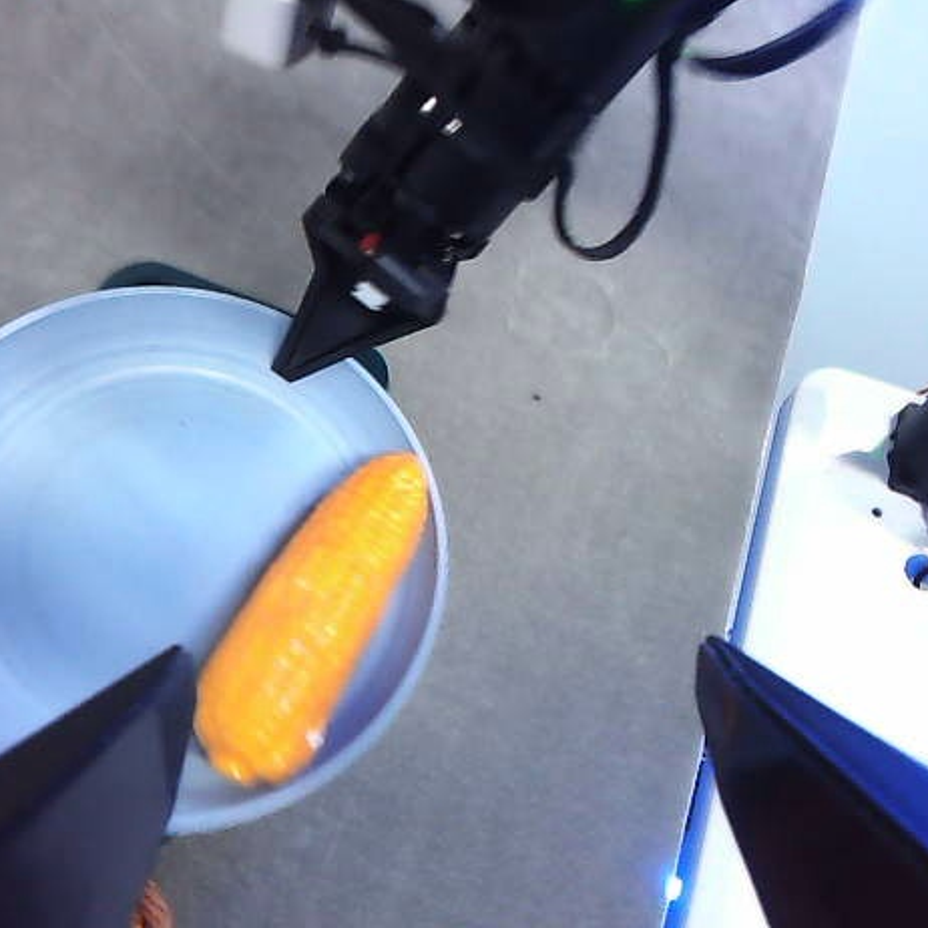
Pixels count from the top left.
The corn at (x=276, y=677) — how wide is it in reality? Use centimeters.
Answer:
approx. 5.0 centimeters
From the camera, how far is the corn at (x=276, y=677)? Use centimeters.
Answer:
approx. 33.3 centimeters
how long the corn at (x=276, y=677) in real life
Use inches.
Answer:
approx. 5.7 inches
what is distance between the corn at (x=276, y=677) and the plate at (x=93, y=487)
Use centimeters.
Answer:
approx. 11.1 centimeters
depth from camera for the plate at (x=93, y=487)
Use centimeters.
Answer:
approx. 36.9 centimeters
